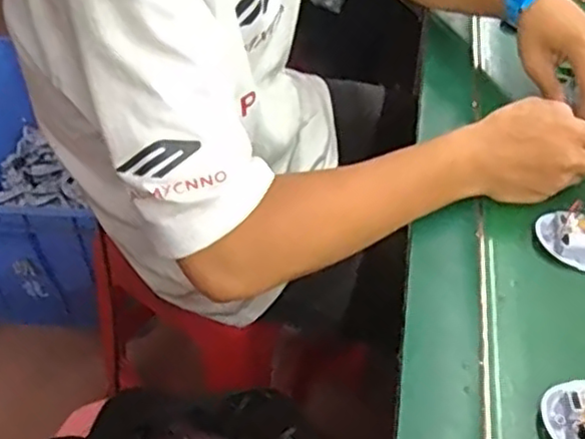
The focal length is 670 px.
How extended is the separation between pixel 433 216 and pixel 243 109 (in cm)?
18.7

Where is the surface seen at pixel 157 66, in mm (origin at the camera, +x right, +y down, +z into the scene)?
(-92, -104, 452)

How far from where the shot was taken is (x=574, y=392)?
42.7 cm

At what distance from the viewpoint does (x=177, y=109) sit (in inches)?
17.94

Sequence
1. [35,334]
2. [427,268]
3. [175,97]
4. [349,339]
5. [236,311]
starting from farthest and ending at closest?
[35,334], [349,339], [236,311], [427,268], [175,97]

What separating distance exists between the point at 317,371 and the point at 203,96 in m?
0.75

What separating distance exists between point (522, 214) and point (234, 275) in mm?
249

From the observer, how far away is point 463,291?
501 mm

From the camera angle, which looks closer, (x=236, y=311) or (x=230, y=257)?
(x=230, y=257)

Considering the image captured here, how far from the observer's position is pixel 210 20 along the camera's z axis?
501mm

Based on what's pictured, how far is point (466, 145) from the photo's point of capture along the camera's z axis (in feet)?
1.76

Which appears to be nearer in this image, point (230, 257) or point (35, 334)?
point (230, 257)

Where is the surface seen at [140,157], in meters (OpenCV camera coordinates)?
(-0.106, -0.043, 0.465)

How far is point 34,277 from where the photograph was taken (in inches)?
52.28

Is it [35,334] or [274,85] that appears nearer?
[274,85]

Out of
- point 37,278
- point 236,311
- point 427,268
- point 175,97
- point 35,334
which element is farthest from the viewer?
point 35,334

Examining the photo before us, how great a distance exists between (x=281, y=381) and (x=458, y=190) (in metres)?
0.67

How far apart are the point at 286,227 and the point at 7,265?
3.207ft

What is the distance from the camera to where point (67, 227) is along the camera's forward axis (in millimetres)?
1249

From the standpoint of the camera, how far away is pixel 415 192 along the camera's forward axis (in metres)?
0.53

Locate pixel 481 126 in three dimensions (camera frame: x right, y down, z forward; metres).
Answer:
(0.156, -0.077, 0.559)

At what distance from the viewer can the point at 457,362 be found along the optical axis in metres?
0.46

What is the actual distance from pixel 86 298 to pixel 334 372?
0.56 m
